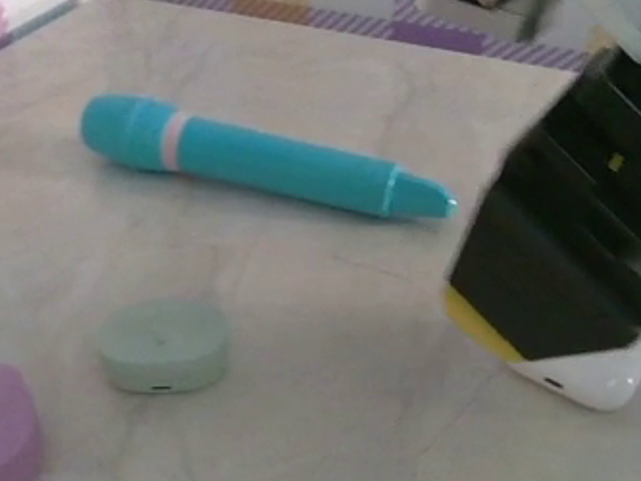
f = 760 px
Q1. Let me know the depth of the teal pen. In m, please. Just the number.
A1. 0.459

Q2. What gripper opening do I need for the teal pen (m)? Just the number.
A2. 0.033

Q3. Sanity check: how long is the teal pen really (m)? Just the number.
A3. 0.231

